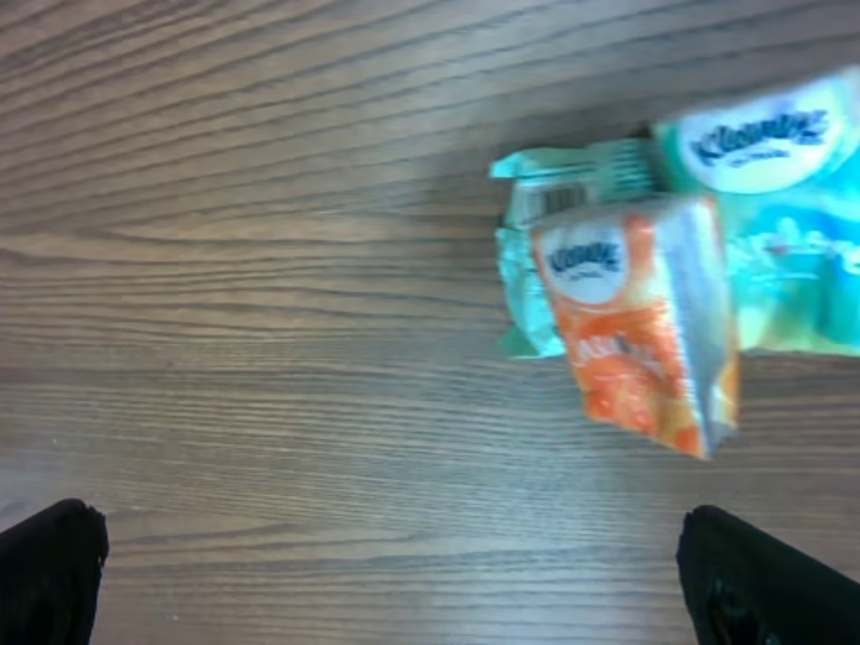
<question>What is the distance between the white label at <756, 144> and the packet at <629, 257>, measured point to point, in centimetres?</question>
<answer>Around 4.1 centimetres.</answer>
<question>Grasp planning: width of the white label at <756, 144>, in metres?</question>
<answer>Close to 0.023 metres.</answer>
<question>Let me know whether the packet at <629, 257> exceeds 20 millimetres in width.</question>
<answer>Yes.</answer>
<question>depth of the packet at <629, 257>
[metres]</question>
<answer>Close to 0.154 metres.</answer>
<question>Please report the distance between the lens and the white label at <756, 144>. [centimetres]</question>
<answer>It's 14.5 centimetres away.</answer>
